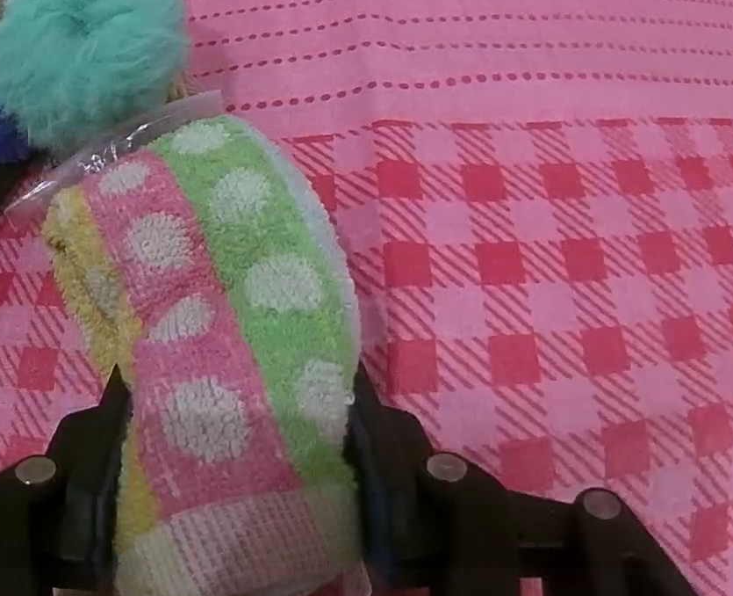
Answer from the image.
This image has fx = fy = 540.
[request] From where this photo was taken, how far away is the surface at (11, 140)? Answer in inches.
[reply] Around 5.9 in
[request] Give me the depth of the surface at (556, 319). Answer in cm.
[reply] Around 13.1 cm
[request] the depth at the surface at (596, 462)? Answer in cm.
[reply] Around 11.6 cm
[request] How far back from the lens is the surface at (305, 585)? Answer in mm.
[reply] Around 84 mm
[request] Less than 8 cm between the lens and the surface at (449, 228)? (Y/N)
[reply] N
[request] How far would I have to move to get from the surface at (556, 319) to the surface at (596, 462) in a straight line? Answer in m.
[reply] Around 0.037 m
